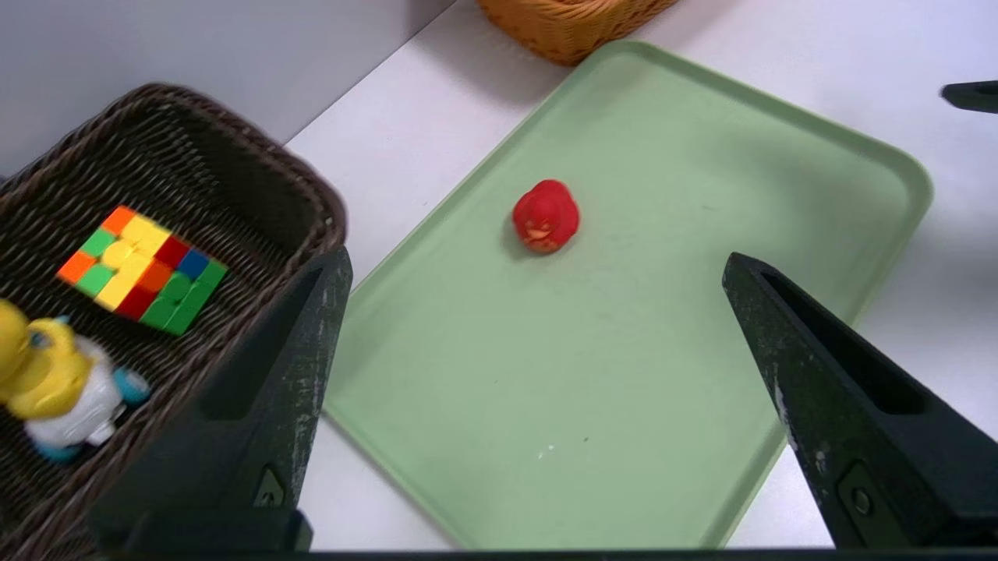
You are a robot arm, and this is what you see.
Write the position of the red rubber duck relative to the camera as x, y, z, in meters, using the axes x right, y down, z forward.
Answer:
[0.030, -0.046, 0.320]
